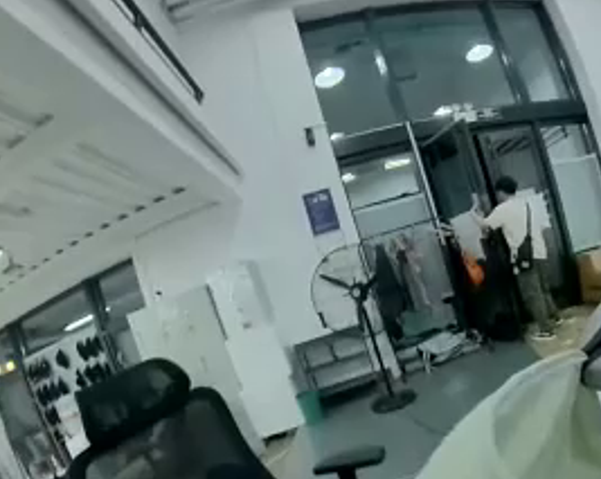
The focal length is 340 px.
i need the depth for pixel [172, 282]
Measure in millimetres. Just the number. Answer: 3669
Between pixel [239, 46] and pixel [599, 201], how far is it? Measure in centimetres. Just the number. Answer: 472.8
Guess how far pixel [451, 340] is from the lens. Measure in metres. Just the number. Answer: 3.171
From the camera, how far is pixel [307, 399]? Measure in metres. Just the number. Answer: 2.847
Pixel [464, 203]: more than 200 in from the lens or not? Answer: No.
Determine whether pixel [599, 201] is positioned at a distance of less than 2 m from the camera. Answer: No.
